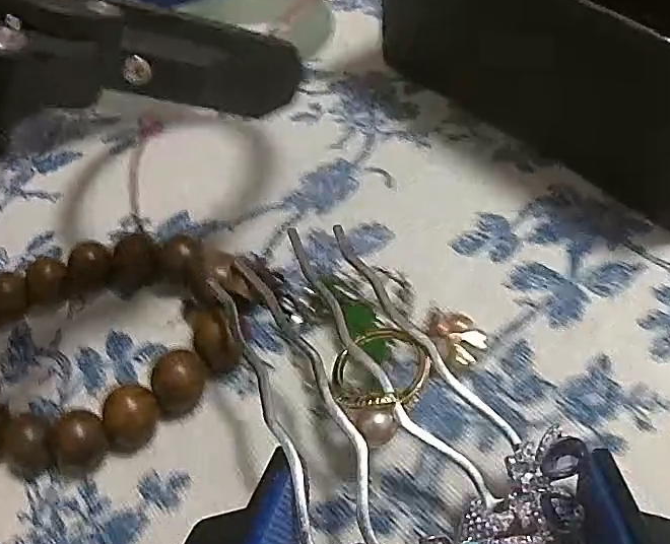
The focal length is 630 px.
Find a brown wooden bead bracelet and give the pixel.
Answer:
(71, 346)

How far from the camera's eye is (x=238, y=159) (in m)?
0.198

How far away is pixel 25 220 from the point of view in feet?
0.627

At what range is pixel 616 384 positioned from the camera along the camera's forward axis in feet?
0.444

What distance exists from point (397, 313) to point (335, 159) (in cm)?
6.2

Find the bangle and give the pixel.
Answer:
[270, 162]

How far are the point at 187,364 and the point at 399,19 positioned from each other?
0.138 m

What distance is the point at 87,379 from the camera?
0.150 metres

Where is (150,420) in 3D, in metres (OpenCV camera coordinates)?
(-0.042, 0.033, 0.135)

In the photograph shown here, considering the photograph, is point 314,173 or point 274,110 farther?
point 314,173

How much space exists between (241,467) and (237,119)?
0.411ft

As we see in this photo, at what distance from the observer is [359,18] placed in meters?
0.255

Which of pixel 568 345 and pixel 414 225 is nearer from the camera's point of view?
pixel 568 345

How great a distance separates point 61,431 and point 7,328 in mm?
51

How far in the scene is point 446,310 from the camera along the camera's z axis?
153mm

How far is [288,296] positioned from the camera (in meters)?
0.160

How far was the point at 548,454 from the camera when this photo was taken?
12.1 cm

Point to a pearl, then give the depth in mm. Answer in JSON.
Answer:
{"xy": [381, 402], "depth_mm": 137}

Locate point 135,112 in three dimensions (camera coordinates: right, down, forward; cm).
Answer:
(-7.7, -6.0, 22.3)
